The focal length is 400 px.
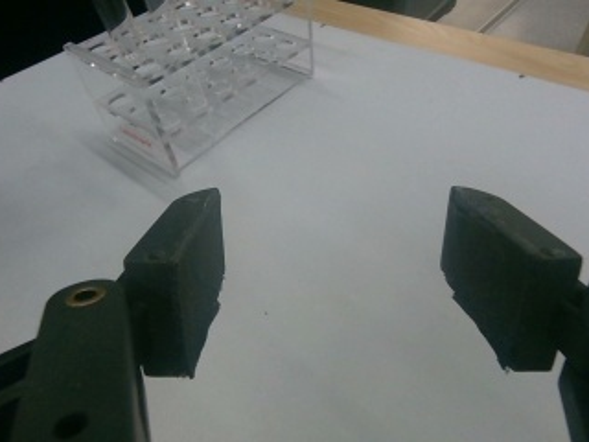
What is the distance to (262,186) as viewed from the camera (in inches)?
10.31

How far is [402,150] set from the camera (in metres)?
0.273

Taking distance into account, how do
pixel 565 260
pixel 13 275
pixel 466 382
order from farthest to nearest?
pixel 13 275, pixel 466 382, pixel 565 260

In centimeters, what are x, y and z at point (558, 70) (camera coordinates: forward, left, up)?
(35.7, -24.2, 13.8)

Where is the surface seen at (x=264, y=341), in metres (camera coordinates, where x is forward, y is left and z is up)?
(0.192, 0.014, -0.058)

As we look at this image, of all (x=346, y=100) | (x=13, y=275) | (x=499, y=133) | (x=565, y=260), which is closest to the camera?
(x=565, y=260)

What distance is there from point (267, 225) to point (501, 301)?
17.0cm

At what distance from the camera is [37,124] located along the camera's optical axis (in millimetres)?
334

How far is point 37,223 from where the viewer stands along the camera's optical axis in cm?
25.7

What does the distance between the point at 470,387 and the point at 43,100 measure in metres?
0.396

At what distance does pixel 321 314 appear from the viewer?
199 mm

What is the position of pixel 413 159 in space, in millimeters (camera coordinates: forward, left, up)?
(266, -80, 41)

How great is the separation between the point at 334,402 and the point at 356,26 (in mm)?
410

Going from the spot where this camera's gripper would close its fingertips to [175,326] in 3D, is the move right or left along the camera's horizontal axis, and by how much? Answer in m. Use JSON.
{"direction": "left", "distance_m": 0.034}

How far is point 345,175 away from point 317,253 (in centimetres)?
6.4

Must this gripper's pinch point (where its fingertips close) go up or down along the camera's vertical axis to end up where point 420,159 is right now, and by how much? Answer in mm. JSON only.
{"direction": "up", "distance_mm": 48}

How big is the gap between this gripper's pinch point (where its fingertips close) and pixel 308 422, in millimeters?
96

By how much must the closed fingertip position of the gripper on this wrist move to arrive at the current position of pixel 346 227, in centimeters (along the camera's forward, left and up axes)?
(12.2, -1.9, 0.3)

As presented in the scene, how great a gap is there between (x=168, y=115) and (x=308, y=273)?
133mm

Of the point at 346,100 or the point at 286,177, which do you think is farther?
the point at 346,100

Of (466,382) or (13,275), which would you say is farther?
(13,275)

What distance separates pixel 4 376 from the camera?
0.066 m

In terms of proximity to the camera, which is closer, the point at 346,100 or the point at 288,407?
the point at 288,407

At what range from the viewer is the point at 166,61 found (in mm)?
244

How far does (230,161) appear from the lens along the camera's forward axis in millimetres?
281

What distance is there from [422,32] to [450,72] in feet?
0.407

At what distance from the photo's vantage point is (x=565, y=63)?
1.197 ft
